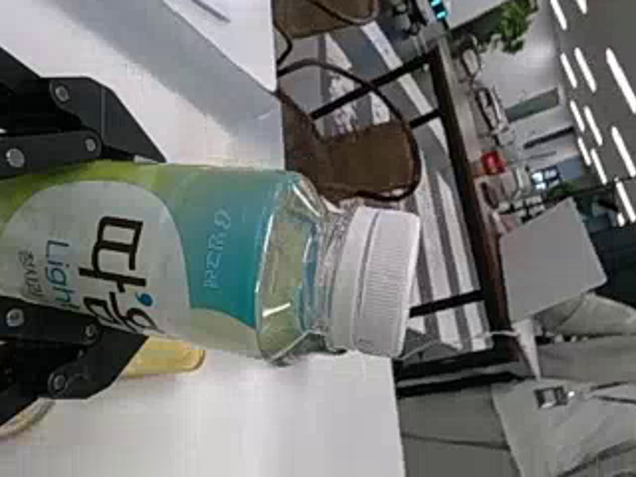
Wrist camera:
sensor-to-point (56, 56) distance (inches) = 16
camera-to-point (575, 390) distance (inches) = 48
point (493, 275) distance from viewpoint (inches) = 45
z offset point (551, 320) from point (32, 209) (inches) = 48
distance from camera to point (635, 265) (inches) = 59
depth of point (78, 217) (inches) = 5
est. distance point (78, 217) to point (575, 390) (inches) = 57
